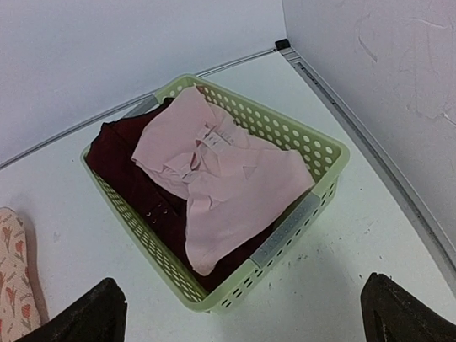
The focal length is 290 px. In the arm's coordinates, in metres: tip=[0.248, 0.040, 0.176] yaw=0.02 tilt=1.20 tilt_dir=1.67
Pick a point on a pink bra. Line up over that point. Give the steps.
Pink bra: at (237, 180)
Going straight down, the gripper lands at: (290, 339)
Gap right in the image ≈ -0.040 m
Gap up in the image ≈ 0.165 m
Image right, in the arm's axes = (cos(yaw), sin(yaw)) = (cos(0.02), sin(0.02)) = (1.000, 0.020)
Image up, in the arm's axes = (-sin(yaw), cos(yaw)) = (-0.020, 1.000)
Move = gap right × image right + gap up × image up = -0.040 × (1.000, 0.020) + 0.165 × (-0.020, 1.000) = (-0.043, 0.164) m
New position = tip + move = (0.248, 0.040) + (-0.043, 0.164) = (0.205, 0.204) m
Length of the move = √((-0.043)² + 0.164²) = 0.170 m
Lined up already (within 0.02 m)? 0.170 ≥ 0.02, so no
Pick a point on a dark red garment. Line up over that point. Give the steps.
Dark red garment: at (160, 207)
Going straight down, the gripper lands at: (290, 339)
Gap right in the image ≈ -0.144 m
Gap up in the image ≈ 0.158 m
Image right, in the arm's axes = (cos(yaw), sin(yaw)) = (cos(0.02), sin(0.02)) = (1.000, 0.020)
Image up, in the arm's axes = (-sin(yaw), cos(yaw)) = (-0.020, 1.000)
Move = gap right × image right + gap up × image up = -0.144 × (1.000, 0.020) + 0.158 × (-0.020, 1.000) = (-0.147, 0.155) m
New position = tip + move = (0.248, 0.040) + (-0.147, 0.155) = (0.101, 0.195) m
Length of the move = √((-0.147)² + 0.155²) = 0.214 m
Lined up already (within 0.02 m)? 0.214 ≥ 0.02, so no
